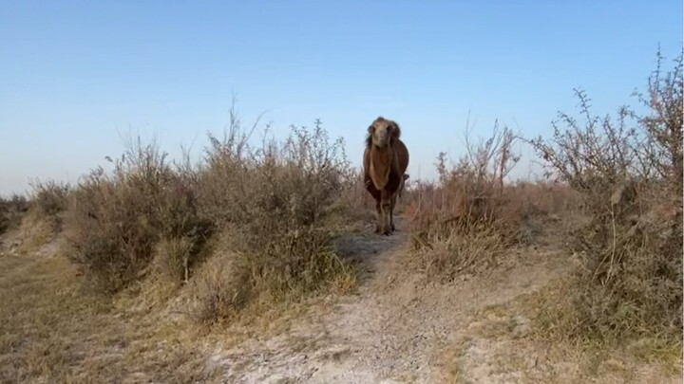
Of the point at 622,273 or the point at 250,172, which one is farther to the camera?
the point at 250,172

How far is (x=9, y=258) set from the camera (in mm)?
13617

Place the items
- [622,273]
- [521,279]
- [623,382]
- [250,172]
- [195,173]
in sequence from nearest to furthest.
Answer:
[623,382]
[622,273]
[521,279]
[250,172]
[195,173]

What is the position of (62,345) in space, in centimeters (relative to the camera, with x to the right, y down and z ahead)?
(-340, 187, 621)

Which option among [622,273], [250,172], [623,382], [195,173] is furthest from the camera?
[195,173]

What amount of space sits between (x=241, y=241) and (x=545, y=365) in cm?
425

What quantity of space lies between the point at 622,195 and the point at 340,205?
377 cm

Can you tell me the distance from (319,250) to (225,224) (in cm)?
153

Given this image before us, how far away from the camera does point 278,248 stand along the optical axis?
6.73 metres

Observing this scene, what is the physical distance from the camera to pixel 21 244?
15203 millimetres

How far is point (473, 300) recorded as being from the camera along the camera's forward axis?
5.59m

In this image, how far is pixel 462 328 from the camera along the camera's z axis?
16.5 feet

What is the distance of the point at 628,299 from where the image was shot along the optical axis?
14.2 feet

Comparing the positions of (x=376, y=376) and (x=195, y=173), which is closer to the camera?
(x=376, y=376)

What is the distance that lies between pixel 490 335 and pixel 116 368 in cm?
391

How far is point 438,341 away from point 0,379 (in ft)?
15.0

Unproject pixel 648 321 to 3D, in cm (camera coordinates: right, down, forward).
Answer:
(249, 106, 415)

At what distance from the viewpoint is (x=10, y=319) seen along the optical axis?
24.1 feet

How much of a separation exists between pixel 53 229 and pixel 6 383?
10.9 metres

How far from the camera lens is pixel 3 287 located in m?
9.53

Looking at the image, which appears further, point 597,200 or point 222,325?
point 222,325

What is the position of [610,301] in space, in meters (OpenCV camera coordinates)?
(2.25, 0.92, 4.29)

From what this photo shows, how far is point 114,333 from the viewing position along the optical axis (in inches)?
268
